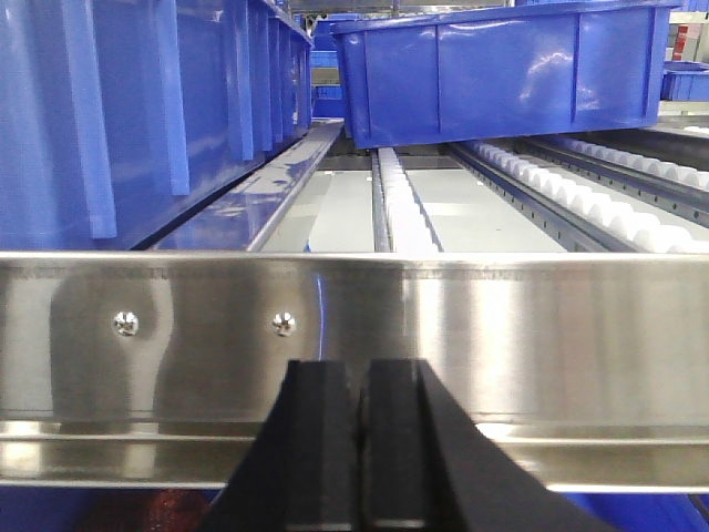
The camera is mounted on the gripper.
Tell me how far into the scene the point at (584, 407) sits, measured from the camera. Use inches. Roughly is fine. 8
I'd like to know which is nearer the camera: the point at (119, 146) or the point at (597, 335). point at (597, 335)
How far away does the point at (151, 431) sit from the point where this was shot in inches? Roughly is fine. 8
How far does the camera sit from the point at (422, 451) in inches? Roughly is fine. 3
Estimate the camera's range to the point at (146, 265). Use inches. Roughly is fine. 8
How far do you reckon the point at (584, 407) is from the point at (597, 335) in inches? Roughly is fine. 1
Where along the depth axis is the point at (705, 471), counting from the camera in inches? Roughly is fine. 8
